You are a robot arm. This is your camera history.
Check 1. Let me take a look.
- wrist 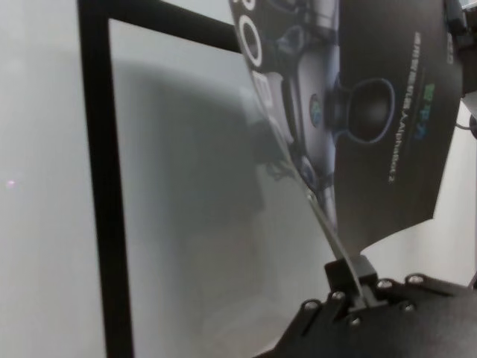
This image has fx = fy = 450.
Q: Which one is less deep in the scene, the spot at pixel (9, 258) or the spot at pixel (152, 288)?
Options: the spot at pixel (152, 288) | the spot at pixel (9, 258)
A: the spot at pixel (9, 258)
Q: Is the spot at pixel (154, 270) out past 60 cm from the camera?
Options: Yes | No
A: No
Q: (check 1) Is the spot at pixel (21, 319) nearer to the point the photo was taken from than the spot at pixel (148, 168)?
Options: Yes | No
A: Yes
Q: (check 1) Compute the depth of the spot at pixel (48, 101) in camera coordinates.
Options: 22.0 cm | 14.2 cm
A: 22.0 cm
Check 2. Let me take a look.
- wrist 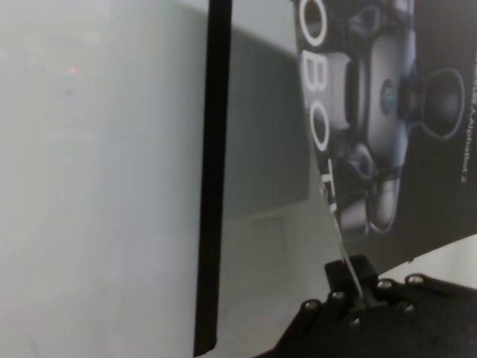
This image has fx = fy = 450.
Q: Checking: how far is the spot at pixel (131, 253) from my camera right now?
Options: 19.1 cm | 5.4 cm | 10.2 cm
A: 19.1 cm
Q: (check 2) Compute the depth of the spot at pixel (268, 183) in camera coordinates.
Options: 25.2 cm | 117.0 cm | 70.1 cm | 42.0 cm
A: 25.2 cm
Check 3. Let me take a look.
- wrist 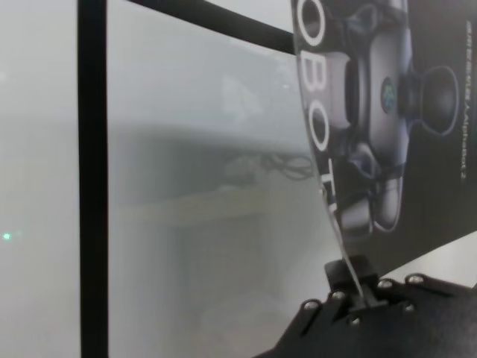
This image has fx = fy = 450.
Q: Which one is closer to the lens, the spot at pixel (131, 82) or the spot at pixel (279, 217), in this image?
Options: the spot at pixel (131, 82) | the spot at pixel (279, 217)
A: the spot at pixel (131, 82)
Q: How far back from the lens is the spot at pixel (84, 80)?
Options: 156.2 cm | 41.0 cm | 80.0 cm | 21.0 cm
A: 21.0 cm
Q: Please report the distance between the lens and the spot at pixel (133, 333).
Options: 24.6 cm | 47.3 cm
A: 24.6 cm
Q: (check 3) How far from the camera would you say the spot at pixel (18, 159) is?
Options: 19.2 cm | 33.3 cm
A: 19.2 cm
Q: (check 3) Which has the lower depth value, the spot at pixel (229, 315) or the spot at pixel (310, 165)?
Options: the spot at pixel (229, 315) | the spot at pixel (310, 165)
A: the spot at pixel (229, 315)
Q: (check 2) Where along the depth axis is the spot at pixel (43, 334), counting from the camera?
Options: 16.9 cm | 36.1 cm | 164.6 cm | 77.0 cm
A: 16.9 cm
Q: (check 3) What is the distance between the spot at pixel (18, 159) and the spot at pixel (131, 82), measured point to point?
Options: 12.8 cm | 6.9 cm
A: 6.9 cm
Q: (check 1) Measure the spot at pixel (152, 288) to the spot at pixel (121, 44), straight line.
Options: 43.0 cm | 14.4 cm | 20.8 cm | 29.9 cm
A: 14.4 cm
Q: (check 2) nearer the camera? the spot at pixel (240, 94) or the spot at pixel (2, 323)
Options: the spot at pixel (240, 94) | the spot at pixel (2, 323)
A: the spot at pixel (2, 323)
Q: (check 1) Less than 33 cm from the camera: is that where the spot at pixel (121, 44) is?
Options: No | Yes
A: Yes
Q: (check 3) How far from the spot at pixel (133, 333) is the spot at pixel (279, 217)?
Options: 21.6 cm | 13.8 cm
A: 13.8 cm
